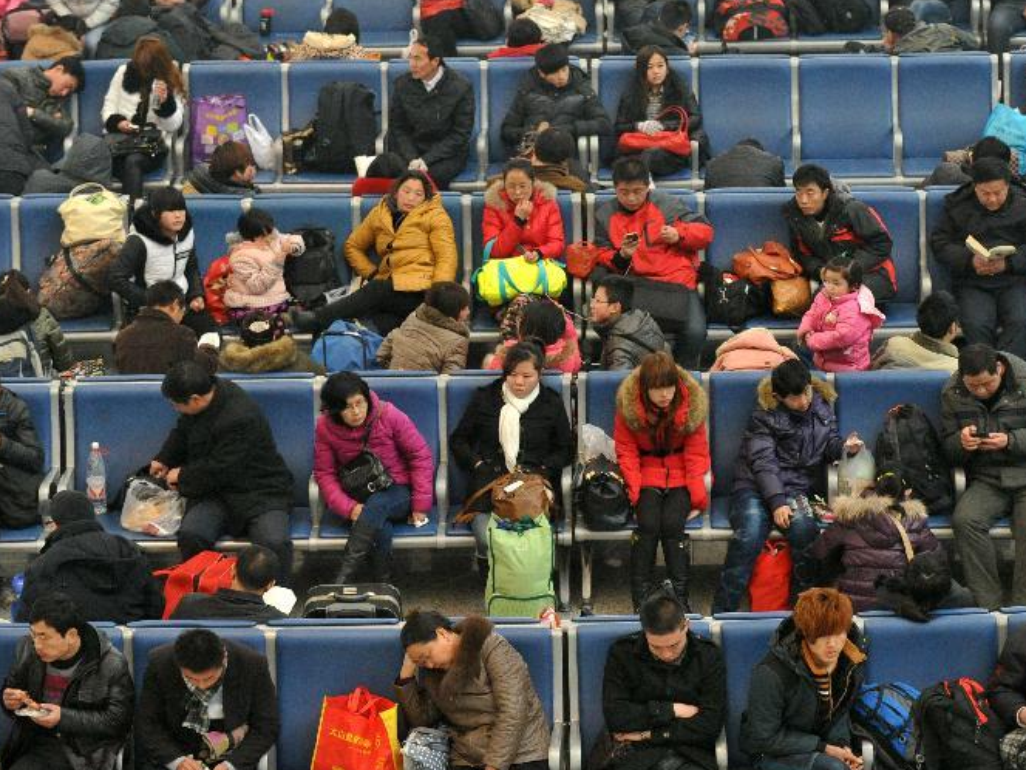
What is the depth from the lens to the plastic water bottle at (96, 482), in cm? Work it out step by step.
Edge pixels: (95, 441), (96, 514)
Real span parallel to the image plane ≈ 34.3 cm
Span in the image = sqrt((96 - 95)^2 + (514 - 441)^2) = 73 px
Focal length ≈ 2230 px
Distance from the camera = focal length * real span / span in the image = 2230 * 34.3 / 73 = 1047.8 cm
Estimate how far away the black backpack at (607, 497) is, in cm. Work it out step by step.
Edge pixels: (602, 453), (602, 531)
Real span parallel to the image plane ≈ 35.1 cm
Span in the image = 531 - 453 = 78 px
Distance from the camera = focal length * real span / span in the image = 2230 * 35.1 / 78 = 1003.5 cm
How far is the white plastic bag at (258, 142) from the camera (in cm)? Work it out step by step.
Edge pixels: (249, 113), (274, 171)
Real span parallel to the image plane ≈ 37.3 cm
Span in the image = sqrt((274 - 249)^2 + (171 - 113)^2) = 63 px
Distance from the camera = focal length * real span / span in the image = 2230 * 37.3 / 63 = 1320.3 cm
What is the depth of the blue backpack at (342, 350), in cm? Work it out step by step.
Edge pixels: (311, 346), (380, 346)
Real span parallel to the image plane ≈ 34.9 cm
Span in the image = 380 - 311 = 69 px
Distance from the camera = focal length * real span / span in the image = 2230 * 34.9 / 69 = 1127.9 cm
